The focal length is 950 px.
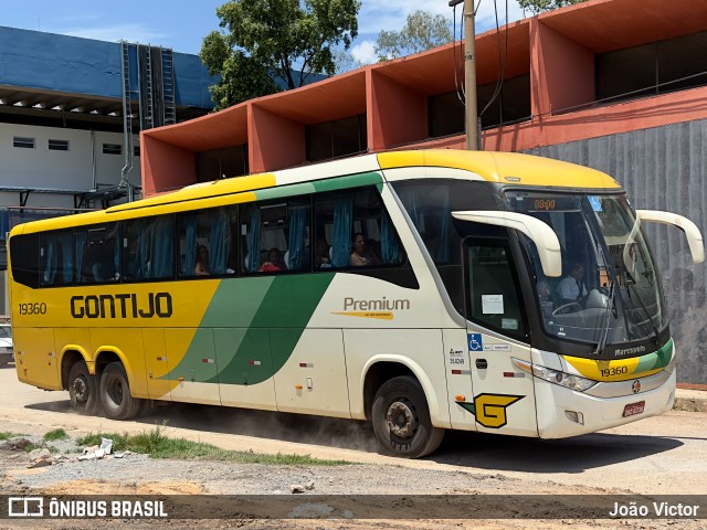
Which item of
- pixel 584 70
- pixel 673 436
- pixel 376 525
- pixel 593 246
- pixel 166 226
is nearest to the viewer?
pixel 376 525

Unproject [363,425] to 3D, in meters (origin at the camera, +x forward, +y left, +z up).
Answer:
(13.09, -0.14, -2.20)

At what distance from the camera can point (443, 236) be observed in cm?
1045

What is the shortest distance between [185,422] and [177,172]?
19102mm

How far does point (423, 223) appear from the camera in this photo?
34.9 feet

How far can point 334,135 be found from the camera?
28609mm

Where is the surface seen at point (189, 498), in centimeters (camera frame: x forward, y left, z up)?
(803, 138, -197)

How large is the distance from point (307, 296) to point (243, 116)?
18.0 metres

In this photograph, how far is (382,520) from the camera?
282 inches

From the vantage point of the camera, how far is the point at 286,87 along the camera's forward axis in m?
41.4

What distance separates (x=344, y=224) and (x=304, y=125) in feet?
59.5

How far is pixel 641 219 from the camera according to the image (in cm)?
1130

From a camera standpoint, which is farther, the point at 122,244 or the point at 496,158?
the point at 122,244

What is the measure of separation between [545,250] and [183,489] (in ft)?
13.0

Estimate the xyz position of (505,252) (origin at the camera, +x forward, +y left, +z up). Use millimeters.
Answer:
(9852, -1567, 131)

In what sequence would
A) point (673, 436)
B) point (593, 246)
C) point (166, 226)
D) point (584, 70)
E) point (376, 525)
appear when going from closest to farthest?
point (376, 525) < point (593, 246) < point (673, 436) < point (166, 226) < point (584, 70)

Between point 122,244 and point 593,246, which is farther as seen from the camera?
point 122,244

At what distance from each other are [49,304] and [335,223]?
7.74 meters

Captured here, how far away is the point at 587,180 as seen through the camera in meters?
10.7

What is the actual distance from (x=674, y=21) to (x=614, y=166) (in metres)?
3.90

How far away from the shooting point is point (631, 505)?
765 cm

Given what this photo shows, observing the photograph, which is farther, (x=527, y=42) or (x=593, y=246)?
(x=527, y=42)

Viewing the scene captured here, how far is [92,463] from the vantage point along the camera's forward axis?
10.2 m
